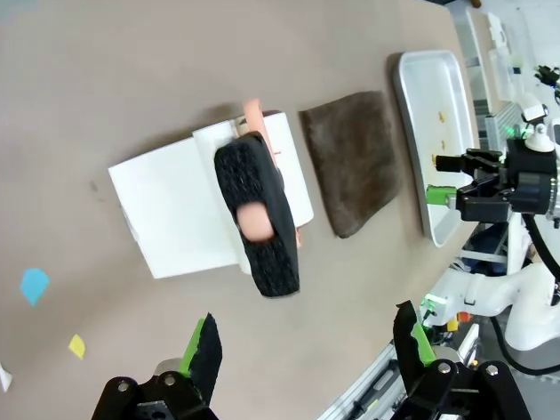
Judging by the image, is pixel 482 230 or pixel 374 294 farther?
pixel 482 230

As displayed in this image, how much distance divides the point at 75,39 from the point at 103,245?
0.575 feet

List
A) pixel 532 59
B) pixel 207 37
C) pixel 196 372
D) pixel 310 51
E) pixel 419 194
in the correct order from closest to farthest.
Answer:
pixel 196 372
pixel 207 37
pixel 310 51
pixel 419 194
pixel 532 59

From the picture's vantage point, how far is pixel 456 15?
243.0 centimetres

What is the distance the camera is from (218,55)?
0.947 feet

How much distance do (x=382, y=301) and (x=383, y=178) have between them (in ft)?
0.662

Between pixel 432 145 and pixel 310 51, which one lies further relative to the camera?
pixel 432 145

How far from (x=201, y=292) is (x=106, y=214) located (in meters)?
0.117

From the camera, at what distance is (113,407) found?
6.9 centimetres

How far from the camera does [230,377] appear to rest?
323 mm

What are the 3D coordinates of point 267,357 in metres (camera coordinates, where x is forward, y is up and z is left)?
(0.354, -0.174, 0.015)

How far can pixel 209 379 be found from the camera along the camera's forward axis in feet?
0.340

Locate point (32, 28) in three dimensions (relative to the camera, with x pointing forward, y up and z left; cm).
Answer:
(17.5, 15.0, 20.2)

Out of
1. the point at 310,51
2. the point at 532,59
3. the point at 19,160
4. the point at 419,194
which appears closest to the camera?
the point at 19,160

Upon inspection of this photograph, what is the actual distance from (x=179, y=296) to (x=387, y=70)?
0.444 metres

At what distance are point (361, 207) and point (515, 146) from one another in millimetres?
219

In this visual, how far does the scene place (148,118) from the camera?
254mm

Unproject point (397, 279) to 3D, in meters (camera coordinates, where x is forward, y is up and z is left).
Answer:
(0.522, -0.120, -0.203)

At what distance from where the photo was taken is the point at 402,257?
1.719ft

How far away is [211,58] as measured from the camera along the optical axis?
0.932ft

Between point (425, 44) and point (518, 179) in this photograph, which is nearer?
point (518, 179)

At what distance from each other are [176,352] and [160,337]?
25 millimetres

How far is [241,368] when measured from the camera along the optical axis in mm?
332
